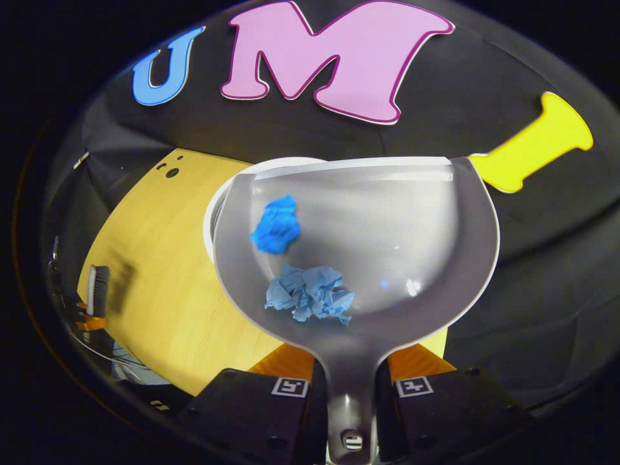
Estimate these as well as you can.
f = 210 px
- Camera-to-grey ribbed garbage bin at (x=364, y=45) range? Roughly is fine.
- No grey ribbed garbage bin in view, so I can't say.
- The dustpan at (x=385, y=213) to pixel (x=225, y=168), how far? Roughly is fine.
- 61 cm.
- From the viewpoint of this shot, is pixel (x=331, y=135) under 10 cm away? True or false?
- False.
